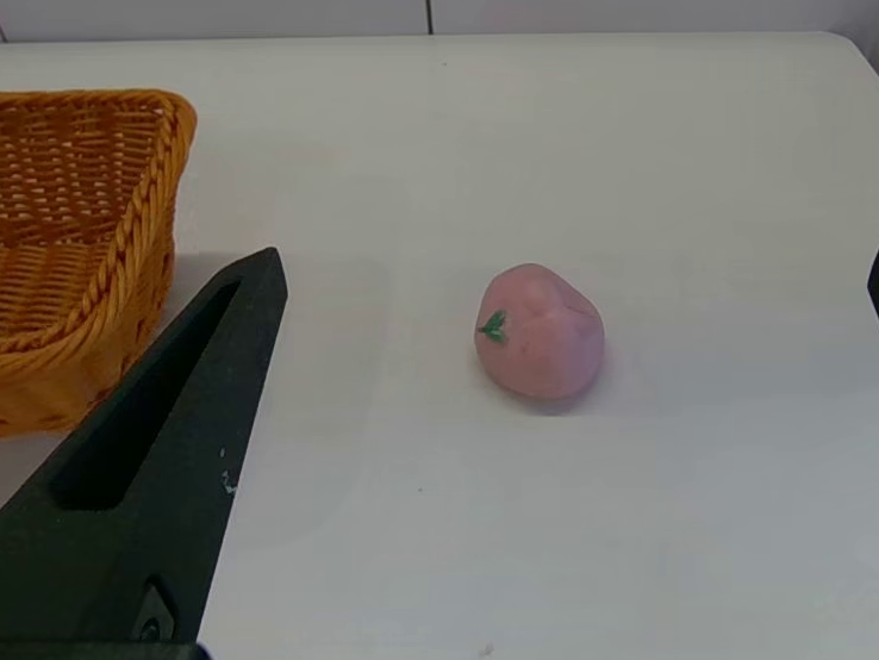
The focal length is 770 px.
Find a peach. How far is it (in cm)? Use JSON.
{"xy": [540, 332], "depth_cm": 30.8}
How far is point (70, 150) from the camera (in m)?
0.399
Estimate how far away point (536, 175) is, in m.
0.484
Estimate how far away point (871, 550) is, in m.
0.277
